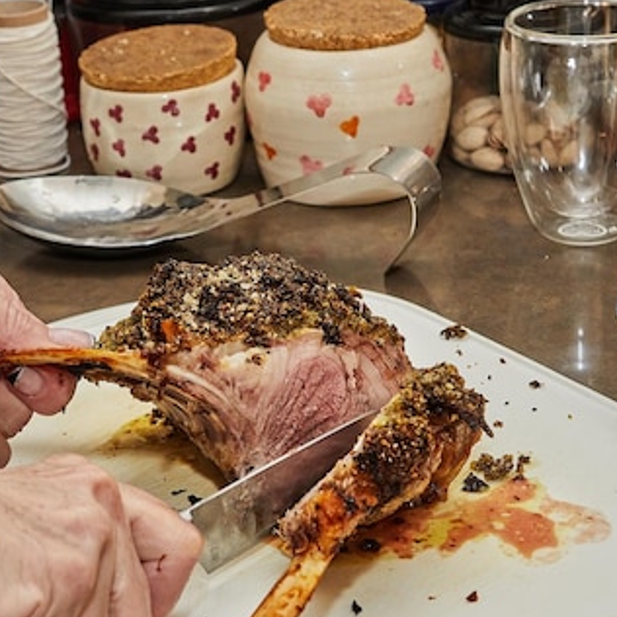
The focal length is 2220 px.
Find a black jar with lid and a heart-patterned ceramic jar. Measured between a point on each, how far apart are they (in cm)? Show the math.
Black jar with lid: pixel (485, 32), depth ≈ 116.2 cm
Heart-patterned ceramic jar: pixel (344, 88), depth ≈ 113.4 cm
Gap across the image ≈ 8.3 cm
Depth gap = 116.2 - 113.4 = 2.8 cm
Distance = sqrt(gap across the image^2 + depth gap^2) = sqrt(8.3^2 + 2.8^2) = 8.8 cm
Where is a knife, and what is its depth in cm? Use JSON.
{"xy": [227, 514], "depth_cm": 87.2}
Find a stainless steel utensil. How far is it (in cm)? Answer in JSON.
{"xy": [178, 209], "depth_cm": 114.5}
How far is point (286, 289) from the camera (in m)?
0.947
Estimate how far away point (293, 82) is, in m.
1.145
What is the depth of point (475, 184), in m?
1.198
